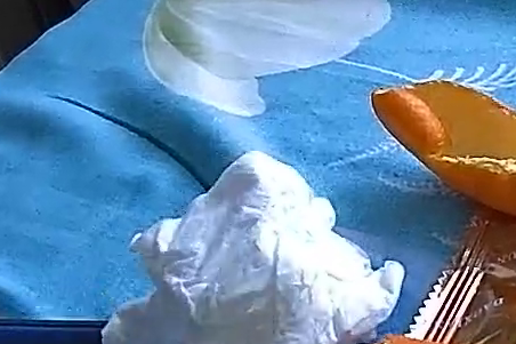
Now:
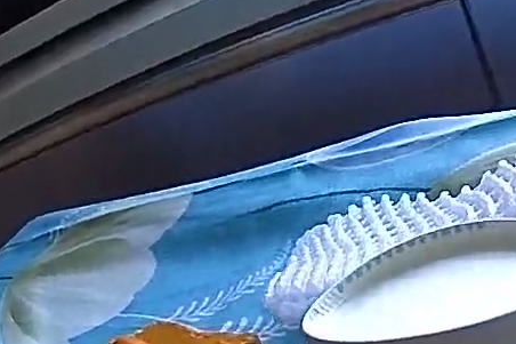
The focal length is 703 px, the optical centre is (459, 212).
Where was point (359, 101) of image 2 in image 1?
out of view
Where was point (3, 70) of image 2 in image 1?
out of view
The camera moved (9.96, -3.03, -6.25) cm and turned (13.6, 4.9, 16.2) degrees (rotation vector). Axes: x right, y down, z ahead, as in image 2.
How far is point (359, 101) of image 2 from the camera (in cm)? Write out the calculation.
In image 1: out of view, so can't triangulate
Depth: about 62.3 cm
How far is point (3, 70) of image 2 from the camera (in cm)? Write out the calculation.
In image 1: out of view, so can't triangulate
Depth: about 78.4 cm
